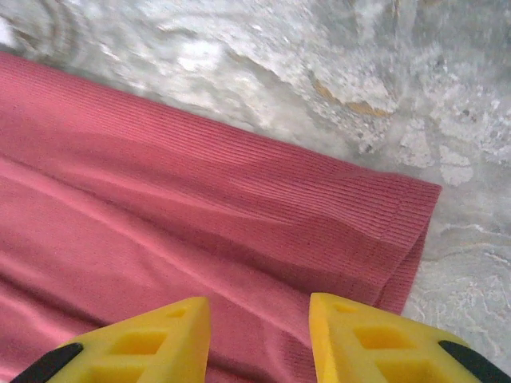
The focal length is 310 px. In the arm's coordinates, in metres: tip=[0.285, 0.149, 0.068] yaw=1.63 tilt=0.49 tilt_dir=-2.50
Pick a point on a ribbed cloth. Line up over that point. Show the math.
Ribbed cloth: at (142, 205)
Going straight down, the gripper lands at: (290, 266)
Error right in the picture ≈ -0.078 m
Error up in the picture ≈ 0.028 m
Picture right, in the arm's axes = (cos(yaw), sin(yaw)) = (cos(1.63), sin(1.63)) = (-0.059, 0.998)
Picture up, in the arm's axes = (-sin(yaw), cos(yaw)) = (-0.998, -0.059)
Move = error right · picture right + error up · picture up = -0.078 · (-0.059, 0.998) + 0.028 · (-0.998, -0.059) = (-0.023, -0.079) m
New position = tip + move = (0.285, 0.149) + (-0.023, -0.079) = (0.262, 0.070) m
Length of the move = √((-0.023)² + (-0.079)²) = 0.082 m
Lined up already (within 0.02 m)? 0.082 ≥ 0.02, so no
